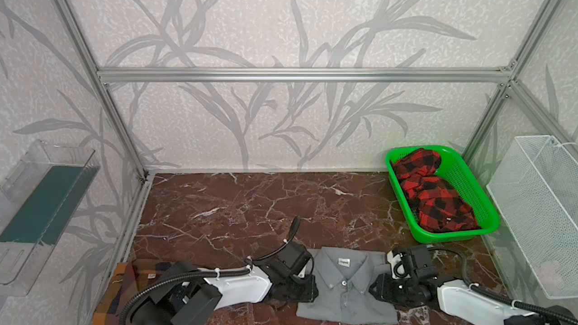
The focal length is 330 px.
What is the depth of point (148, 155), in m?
1.226
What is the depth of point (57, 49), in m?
0.834
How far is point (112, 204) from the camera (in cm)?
111.1
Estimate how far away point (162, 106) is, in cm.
107.0
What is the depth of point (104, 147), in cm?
105.3
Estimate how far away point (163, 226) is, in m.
1.097
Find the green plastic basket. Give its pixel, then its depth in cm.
(452, 169), 118.2 cm
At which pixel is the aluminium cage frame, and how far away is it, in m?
(106, 76), 0.962 m
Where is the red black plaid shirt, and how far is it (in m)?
(437, 206), 1.067 m
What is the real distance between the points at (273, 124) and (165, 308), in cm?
77.4
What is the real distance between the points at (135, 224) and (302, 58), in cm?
75.9
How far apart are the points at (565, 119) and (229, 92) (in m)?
0.903
